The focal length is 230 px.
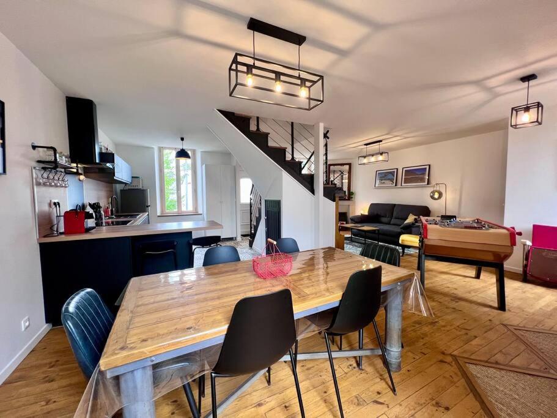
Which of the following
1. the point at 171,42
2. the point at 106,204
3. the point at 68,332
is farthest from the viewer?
the point at 106,204

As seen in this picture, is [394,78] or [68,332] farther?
[394,78]

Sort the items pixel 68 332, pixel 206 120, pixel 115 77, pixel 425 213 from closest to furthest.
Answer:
pixel 68 332
pixel 115 77
pixel 206 120
pixel 425 213

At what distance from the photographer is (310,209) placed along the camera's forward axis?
13.6ft

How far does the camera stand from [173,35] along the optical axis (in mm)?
1803

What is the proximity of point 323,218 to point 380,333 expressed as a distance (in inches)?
85.5

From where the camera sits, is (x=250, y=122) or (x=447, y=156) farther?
(x=447, y=156)

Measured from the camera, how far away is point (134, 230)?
276 cm

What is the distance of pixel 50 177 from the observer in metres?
2.45

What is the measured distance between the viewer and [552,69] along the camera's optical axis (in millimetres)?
2336

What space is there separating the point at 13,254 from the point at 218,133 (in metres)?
3.07

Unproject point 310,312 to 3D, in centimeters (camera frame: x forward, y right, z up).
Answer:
(132, 19, -60)

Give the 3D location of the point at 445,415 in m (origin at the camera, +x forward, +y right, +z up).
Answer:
(1.42, 1.04, -1.29)

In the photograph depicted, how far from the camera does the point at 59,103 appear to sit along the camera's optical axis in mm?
2725

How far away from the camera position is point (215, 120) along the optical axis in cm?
380

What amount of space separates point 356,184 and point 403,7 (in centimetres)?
644

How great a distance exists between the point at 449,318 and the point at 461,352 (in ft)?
2.09

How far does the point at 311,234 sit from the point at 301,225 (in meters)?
0.26

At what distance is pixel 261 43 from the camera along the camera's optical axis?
194cm

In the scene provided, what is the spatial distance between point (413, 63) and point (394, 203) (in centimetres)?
492

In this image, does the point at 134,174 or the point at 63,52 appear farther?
the point at 134,174

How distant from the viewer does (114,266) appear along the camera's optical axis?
8.52 feet

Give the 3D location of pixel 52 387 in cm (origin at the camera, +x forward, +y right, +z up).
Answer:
(165, -163, -129)
